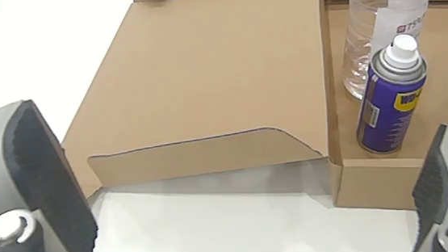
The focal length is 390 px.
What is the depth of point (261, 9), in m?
0.443
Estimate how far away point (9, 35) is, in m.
0.553
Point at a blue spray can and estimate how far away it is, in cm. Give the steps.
Pixel: (396, 79)
Opposite edges: (366, 88), (418, 99)
Apparent span = sqrt((418 - 366)^2 + (99 - 88)^2) = 53 px
True span ≈ 4.0 cm
Distance = focal length * true span / apparent span = 390 * 4.0 / 53 = 29.4 cm
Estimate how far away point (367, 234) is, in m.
0.311
